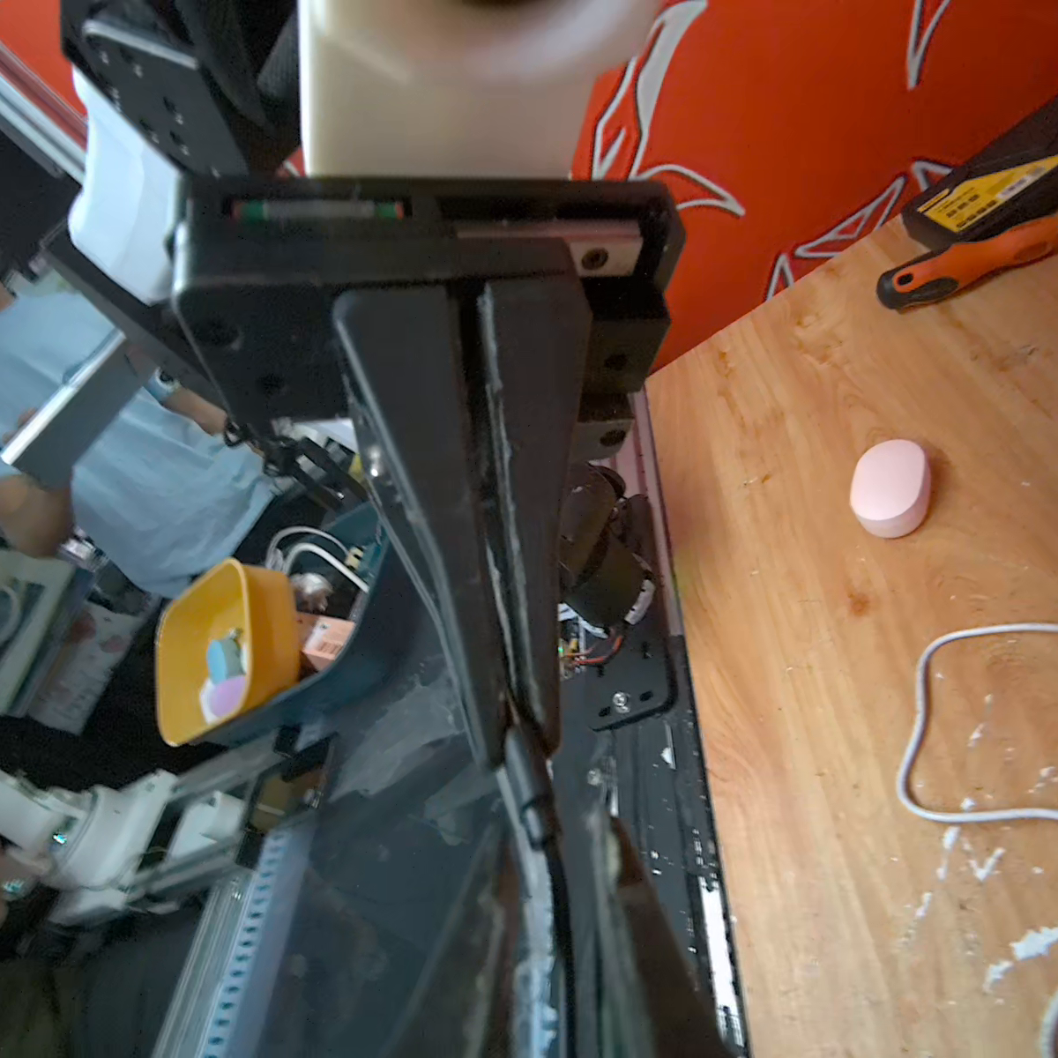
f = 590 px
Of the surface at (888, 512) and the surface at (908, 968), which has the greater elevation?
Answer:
surface at (888, 512)
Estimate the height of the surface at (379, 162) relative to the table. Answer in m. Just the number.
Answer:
0.334
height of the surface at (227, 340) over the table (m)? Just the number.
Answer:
0.333
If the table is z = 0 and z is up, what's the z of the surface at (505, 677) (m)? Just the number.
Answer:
0.272
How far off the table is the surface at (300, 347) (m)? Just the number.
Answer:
0.323
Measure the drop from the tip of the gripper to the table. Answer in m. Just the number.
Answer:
0.257
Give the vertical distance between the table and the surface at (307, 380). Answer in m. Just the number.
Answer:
0.318
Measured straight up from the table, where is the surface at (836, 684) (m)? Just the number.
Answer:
0.000
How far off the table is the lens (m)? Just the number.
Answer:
0.338
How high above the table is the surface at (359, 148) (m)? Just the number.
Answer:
0.337
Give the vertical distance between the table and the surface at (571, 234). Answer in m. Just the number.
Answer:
0.303
